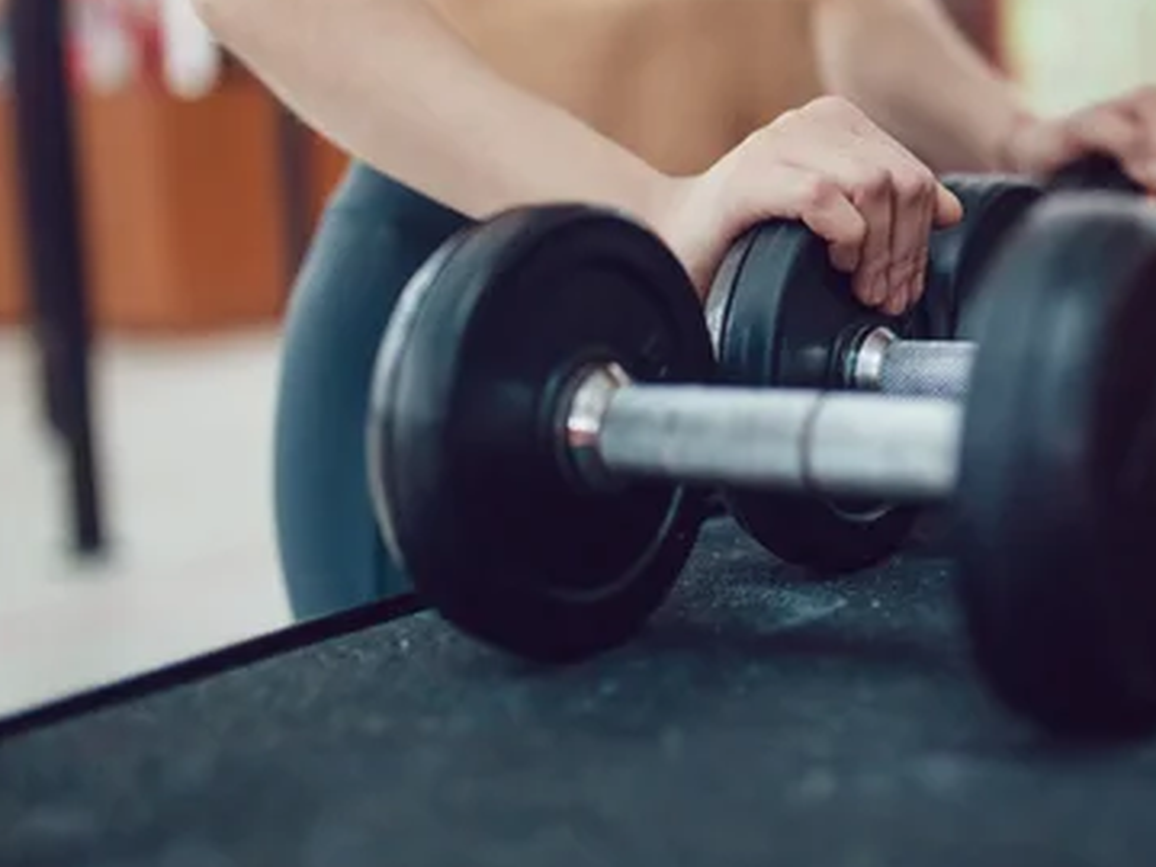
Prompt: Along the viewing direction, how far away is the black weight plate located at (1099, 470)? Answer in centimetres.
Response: 74.8 cm.

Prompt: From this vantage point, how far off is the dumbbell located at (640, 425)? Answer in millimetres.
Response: 854 mm.

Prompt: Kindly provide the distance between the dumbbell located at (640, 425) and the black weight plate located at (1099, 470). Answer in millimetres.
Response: 171 mm.

